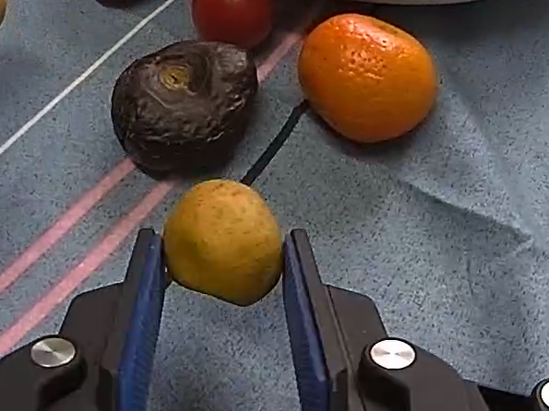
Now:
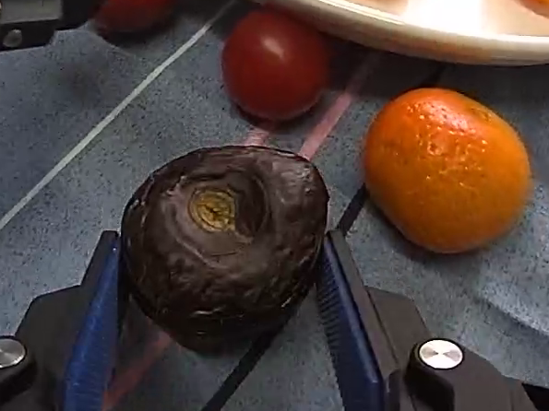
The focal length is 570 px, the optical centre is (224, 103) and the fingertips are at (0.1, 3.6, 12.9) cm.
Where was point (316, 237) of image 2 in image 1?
[243, 96]
